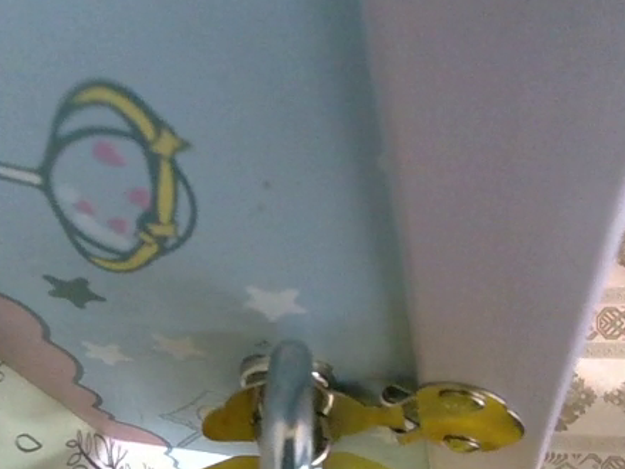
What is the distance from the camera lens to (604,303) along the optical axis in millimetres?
540

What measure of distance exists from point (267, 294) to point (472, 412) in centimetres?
3.3

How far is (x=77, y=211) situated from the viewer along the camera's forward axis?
0.165 feet

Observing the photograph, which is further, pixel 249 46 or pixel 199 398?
pixel 199 398

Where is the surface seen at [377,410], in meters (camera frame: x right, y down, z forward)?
(0.009, 0.024, 0.076)

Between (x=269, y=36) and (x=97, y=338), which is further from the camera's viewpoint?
(x=97, y=338)

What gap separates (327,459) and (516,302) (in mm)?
45

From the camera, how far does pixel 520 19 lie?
3.4cm

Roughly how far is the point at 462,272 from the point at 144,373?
0.158 ft

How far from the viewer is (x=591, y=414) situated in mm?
527

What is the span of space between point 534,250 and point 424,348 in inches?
0.80

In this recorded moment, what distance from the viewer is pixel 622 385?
526mm

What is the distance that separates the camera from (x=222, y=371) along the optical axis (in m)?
0.074

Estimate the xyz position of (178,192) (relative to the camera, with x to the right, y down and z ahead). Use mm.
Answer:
(-12, -4, 48)

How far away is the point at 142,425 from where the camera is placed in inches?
3.73

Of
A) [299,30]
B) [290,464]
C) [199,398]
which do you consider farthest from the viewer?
[199,398]

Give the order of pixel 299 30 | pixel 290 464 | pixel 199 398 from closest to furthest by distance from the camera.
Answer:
pixel 299 30, pixel 290 464, pixel 199 398

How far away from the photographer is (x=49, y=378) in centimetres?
8.0

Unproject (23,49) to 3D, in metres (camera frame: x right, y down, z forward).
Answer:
(-0.020, -0.013, 0.038)

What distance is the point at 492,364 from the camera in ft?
0.210

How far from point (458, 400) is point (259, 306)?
29mm

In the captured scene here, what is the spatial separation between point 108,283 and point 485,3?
0.148 feet

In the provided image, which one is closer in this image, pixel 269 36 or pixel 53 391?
pixel 269 36
